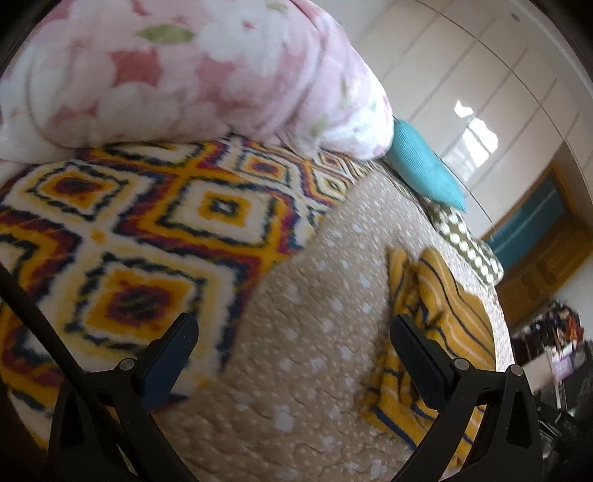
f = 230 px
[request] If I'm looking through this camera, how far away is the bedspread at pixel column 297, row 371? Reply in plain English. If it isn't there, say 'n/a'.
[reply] The camera sees the bedspread at pixel column 297, row 371 at a depth of 13.7cm.
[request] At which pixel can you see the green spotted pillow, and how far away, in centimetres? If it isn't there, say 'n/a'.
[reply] column 467, row 248, 63.7cm
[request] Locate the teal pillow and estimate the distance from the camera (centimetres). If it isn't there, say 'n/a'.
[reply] column 423, row 167, 63.4cm
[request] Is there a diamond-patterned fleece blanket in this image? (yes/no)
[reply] yes
